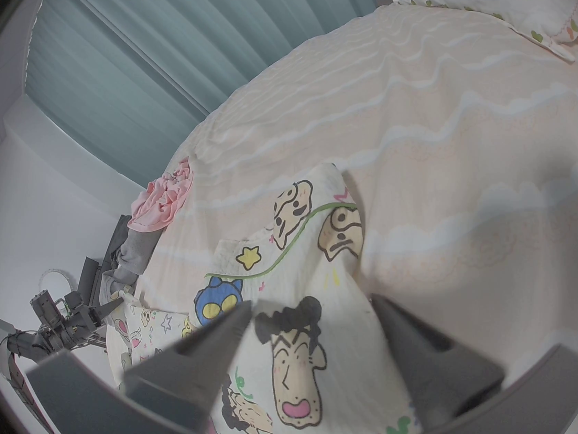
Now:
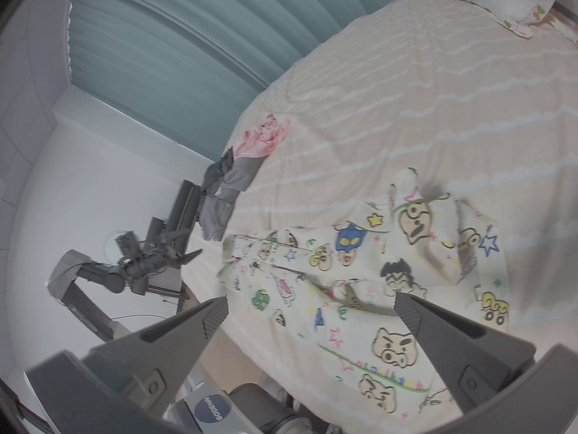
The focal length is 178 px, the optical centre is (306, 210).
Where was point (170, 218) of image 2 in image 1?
[104, 258]
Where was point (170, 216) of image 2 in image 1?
[105, 256]
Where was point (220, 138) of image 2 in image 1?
[157, 167]
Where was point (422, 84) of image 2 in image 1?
[427, 133]
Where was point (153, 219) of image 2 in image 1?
[87, 260]
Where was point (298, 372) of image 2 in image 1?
out of view
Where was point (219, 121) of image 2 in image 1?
[158, 151]
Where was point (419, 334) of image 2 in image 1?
on the gripper
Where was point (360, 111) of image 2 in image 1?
[275, 189]
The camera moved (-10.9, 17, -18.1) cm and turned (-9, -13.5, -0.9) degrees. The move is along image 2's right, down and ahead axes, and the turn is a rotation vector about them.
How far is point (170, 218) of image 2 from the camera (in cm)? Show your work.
Match in image 1: (104, 258)
Lens distortion: too large to triangulate
Depth ≈ 201.9 cm
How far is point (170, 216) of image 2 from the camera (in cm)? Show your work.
Match in image 1: (105, 256)
Lens distortion: too large to triangulate
Depth ≈ 203.1 cm
